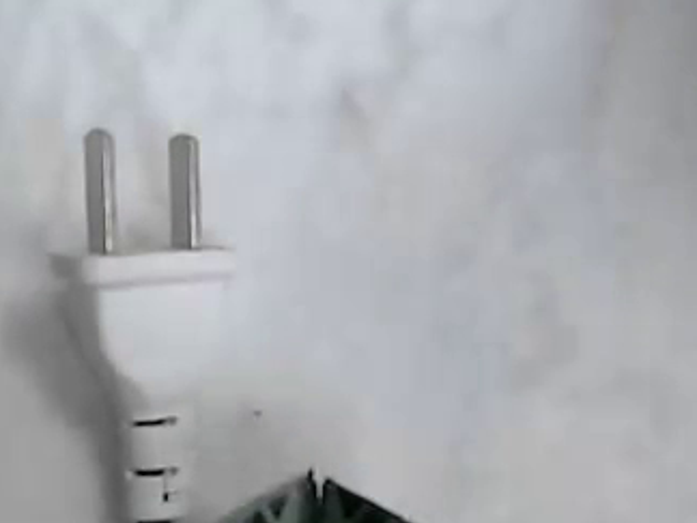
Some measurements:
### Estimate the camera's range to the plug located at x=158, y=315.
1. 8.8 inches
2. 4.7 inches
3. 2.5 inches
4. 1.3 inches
2. 4.7 inches

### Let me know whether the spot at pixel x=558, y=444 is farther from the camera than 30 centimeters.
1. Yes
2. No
2. No

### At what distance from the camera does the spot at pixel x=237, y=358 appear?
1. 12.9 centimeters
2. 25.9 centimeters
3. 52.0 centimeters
1. 12.9 centimeters

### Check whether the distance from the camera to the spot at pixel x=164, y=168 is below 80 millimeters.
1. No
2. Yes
1. No

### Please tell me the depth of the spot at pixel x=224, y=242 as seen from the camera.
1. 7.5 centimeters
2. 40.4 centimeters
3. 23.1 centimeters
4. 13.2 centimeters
4. 13.2 centimeters

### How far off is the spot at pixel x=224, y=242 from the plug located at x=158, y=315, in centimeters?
1.7 centimeters.

